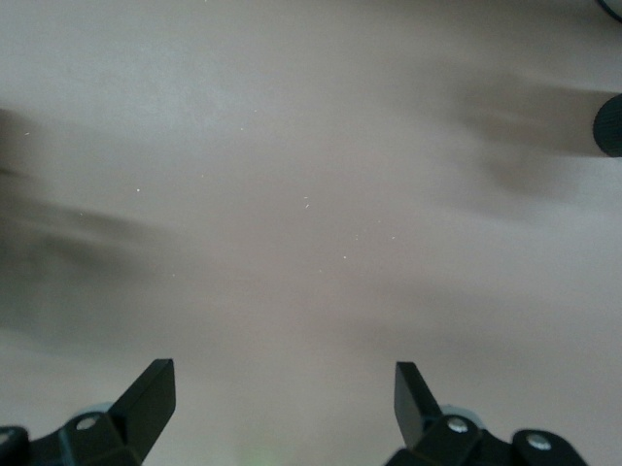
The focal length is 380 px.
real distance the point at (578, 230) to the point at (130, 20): 76.3cm
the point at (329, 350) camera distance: 63.7cm
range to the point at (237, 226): 60.1cm
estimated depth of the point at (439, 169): 58.4cm
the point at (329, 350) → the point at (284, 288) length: 13.3cm
